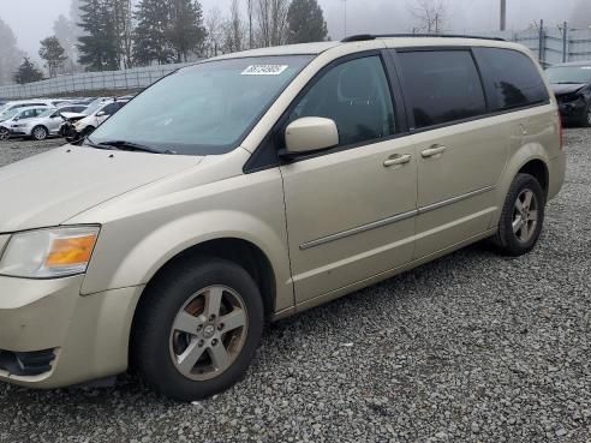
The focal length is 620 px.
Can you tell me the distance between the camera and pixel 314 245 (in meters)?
3.46

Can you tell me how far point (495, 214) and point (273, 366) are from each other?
2.30 metres

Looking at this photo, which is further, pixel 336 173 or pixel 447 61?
pixel 447 61

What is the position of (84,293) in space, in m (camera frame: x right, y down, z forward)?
(-0.92, 0.31, 2.65)

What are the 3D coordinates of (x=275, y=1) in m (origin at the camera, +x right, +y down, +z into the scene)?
(-1.62, -17.96, 50.32)

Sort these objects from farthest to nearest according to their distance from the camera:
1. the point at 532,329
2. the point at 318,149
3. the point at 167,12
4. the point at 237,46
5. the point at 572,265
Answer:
the point at 167,12 → the point at 237,46 → the point at 572,265 → the point at 532,329 → the point at 318,149

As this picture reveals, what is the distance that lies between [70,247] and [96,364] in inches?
21.4

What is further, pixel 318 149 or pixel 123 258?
pixel 318 149

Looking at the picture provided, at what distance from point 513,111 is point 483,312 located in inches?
67.5

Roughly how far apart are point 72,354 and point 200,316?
24.8 inches

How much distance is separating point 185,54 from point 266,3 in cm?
2047

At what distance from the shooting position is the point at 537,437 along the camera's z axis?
2789 millimetres

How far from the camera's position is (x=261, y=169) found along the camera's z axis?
127 inches

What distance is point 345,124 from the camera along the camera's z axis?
3691 mm

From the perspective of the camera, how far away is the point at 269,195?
127 inches

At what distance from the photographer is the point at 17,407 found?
121 inches

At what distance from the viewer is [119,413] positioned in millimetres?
3013

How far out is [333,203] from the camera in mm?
3514

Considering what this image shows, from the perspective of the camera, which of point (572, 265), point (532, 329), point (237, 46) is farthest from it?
point (237, 46)

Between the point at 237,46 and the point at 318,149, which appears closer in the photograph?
the point at 318,149

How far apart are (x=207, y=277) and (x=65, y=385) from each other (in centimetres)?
80

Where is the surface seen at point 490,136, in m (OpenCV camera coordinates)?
(1.42, -0.62, 4.59)

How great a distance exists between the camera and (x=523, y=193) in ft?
16.7
